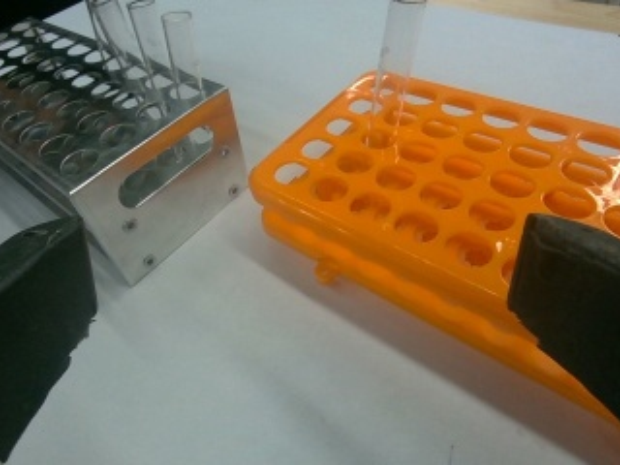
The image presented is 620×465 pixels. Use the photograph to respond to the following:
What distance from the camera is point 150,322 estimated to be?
216mm

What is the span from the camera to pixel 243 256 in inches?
9.51

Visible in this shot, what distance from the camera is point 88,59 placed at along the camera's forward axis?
0.876 feet

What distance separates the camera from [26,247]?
2.44 inches

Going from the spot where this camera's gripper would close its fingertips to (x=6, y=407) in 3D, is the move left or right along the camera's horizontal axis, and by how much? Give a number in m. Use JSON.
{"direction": "left", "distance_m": 0.041}

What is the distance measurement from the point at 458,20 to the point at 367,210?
0.992 feet

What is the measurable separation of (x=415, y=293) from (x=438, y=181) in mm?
53

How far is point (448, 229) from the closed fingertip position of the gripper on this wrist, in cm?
8.8

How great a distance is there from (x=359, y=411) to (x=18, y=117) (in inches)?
9.48

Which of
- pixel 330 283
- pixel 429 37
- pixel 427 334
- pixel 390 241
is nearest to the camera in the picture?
pixel 390 241

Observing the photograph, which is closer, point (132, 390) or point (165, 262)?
point (132, 390)

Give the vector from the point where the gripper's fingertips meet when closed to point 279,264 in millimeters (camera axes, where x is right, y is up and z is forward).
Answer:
(-15, -11, 124)

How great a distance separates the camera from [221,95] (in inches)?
8.91

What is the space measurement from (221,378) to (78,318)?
132mm

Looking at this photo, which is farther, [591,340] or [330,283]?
[330,283]

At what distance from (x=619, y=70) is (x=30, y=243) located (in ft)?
1.304

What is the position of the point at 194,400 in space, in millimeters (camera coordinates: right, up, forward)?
(-53, -77, 188)

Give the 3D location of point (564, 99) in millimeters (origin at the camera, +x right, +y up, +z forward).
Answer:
(178, 93, 312)

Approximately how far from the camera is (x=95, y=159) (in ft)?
0.634

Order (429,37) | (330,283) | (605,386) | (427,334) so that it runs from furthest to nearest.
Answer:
(429,37), (330,283), (427,334), (605,386)

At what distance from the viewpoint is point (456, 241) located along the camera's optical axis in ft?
0.584

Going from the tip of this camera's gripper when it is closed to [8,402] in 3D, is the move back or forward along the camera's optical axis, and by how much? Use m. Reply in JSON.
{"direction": "back", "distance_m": 0.057}

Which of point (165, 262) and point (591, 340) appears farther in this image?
point (165, 262)

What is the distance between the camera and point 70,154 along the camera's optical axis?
19.7 cm

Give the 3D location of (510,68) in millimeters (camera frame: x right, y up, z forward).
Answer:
(156, 129, 344)

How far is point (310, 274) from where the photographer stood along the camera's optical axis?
230mm

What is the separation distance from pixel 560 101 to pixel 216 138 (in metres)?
0.244
